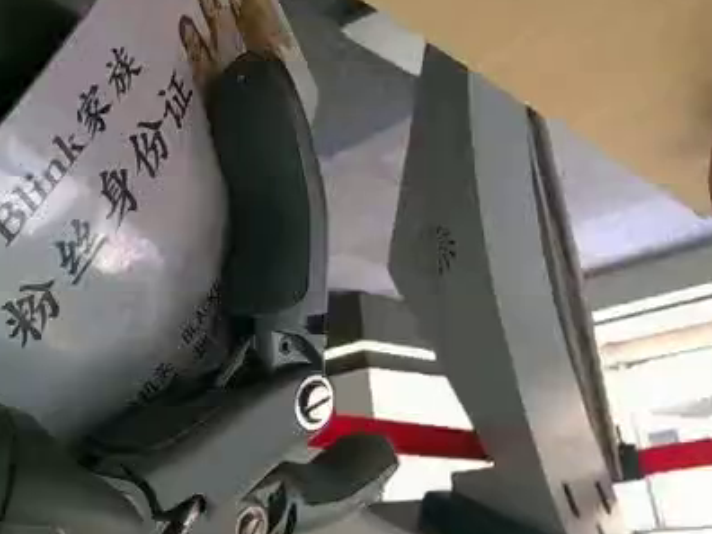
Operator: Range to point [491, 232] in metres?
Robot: 1.4 m.
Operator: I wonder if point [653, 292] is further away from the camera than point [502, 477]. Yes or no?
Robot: Yes.
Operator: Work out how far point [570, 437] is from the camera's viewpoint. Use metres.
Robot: 1.3 m.
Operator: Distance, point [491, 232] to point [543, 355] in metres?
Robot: 0.2 m.
